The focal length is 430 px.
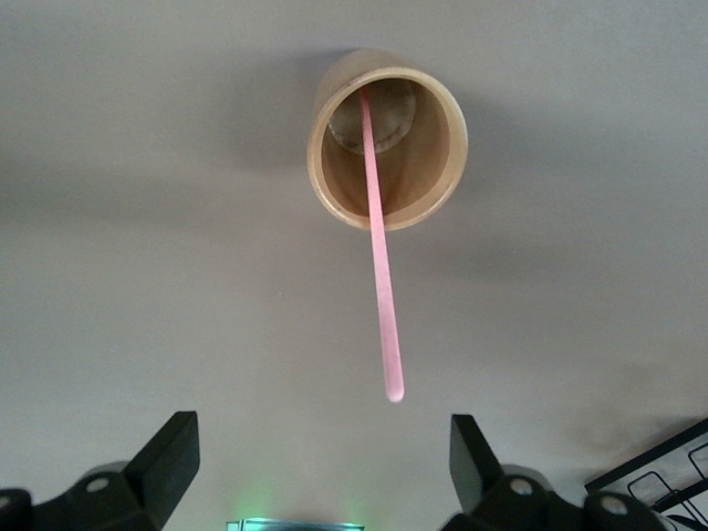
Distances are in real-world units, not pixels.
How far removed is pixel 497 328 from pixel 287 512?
0.404m

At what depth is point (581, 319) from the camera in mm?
443

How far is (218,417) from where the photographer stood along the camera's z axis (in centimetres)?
48.9

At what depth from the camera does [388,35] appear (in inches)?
11.79

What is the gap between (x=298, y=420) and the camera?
49.9 cm

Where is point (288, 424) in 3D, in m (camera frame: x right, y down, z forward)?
(-0.081, 0.184, 0.501)

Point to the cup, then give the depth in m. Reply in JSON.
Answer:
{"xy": [387, 138], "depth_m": 0.325}

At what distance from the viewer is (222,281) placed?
0.396 m

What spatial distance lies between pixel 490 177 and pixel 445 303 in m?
0.131

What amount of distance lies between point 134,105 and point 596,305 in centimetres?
45.6

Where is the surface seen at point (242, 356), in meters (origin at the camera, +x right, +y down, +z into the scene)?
(-0.118, 0.093, 0.444)

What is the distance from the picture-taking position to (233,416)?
490 mm

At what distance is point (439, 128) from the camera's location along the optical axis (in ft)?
0.805

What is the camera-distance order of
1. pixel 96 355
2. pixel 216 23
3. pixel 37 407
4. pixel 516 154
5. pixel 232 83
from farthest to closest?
1. pixel 37 407
2. pixel 96 355
3. pixel 516 154
4. pixel 232 83
5. pixel 216 23

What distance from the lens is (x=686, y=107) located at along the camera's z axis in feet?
1.105

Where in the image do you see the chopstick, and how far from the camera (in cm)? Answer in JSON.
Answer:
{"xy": [379, 253], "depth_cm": 21.8}

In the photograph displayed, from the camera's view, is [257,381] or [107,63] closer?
[107,63]

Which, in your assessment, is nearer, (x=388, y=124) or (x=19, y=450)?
(x=388, y=124)

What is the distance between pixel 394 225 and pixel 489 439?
1.355 ft
